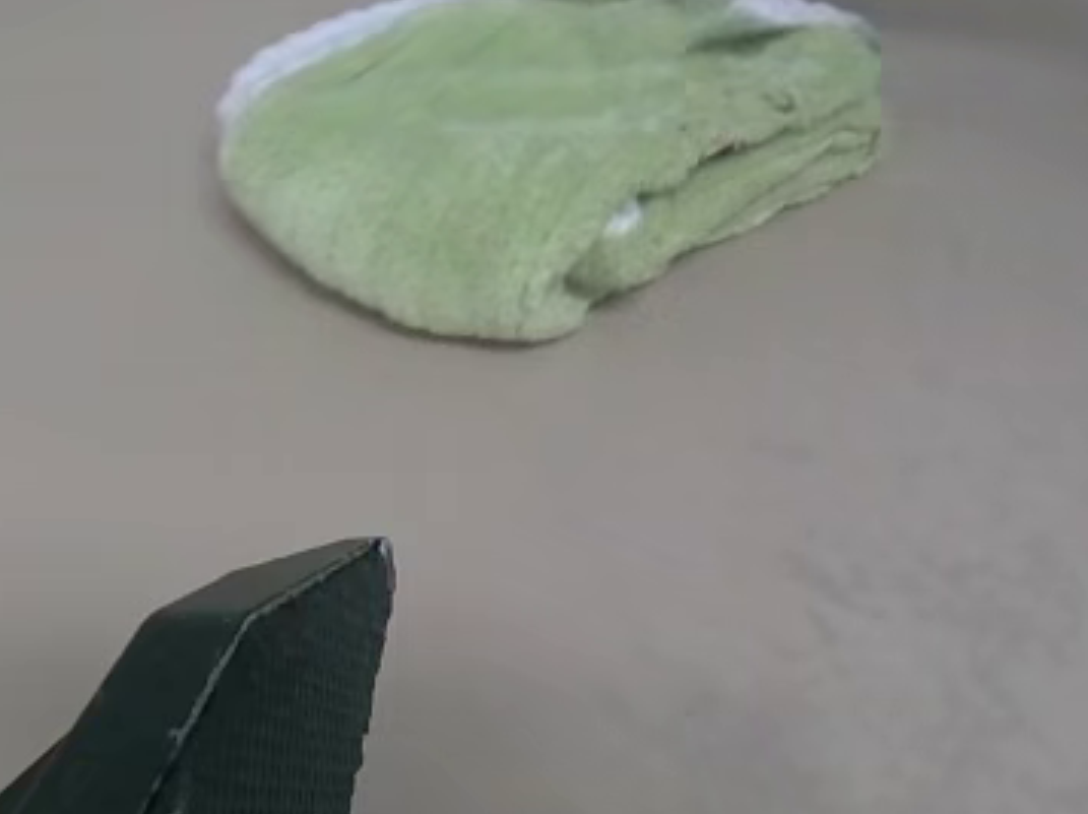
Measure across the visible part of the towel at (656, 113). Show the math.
True size ≈ 18.8 cm
Edge pixels: (260, 232), (876, 48)
Size in the image = √((876 - 260)² + (232 - 48)²) = 643 px
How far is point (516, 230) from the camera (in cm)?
29.7
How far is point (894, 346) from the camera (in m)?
0.30
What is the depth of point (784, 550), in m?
0.25
